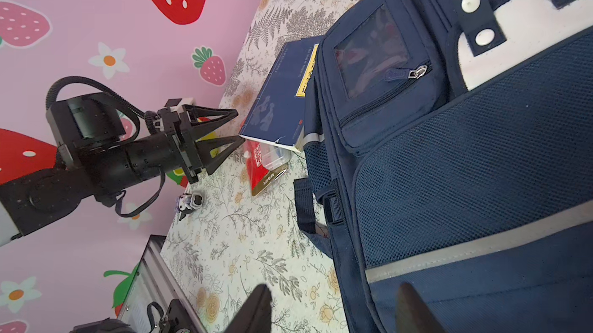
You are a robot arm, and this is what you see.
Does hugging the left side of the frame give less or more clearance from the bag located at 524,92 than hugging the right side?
More.
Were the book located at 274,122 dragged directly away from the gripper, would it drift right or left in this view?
Left.
